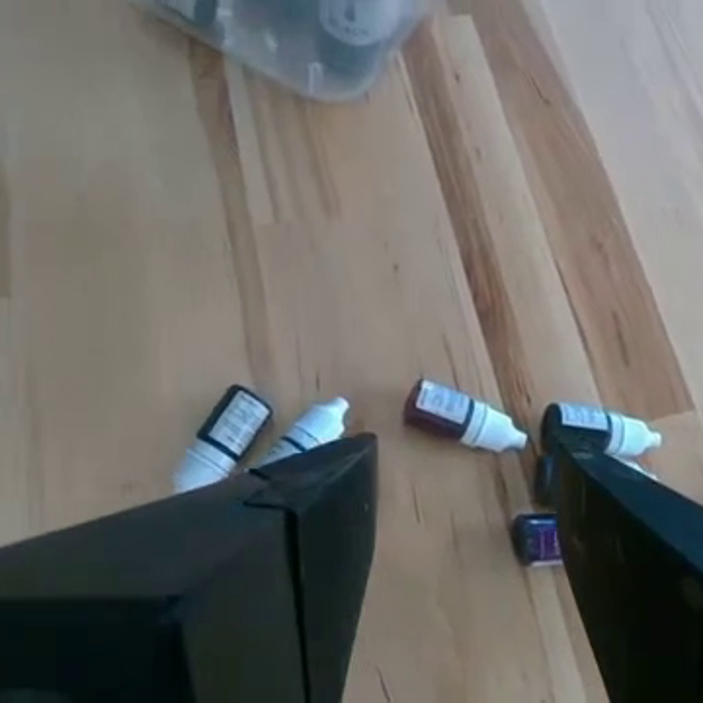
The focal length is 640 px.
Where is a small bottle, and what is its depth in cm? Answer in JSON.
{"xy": [446, 413], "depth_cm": 24.3}
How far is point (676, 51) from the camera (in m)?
0.357
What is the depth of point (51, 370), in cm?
23.7
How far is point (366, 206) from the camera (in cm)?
28.7
